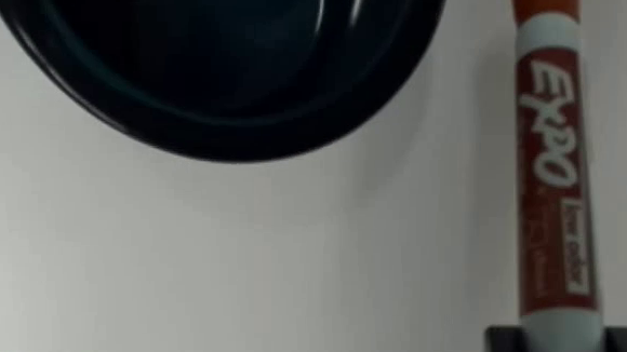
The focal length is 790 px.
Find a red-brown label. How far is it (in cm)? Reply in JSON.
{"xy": [551, 161], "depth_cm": 18.3}
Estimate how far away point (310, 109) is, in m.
0.182
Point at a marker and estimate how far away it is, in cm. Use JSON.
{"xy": [561, 303], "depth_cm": 16.8}
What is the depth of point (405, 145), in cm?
28.4
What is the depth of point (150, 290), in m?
0.264
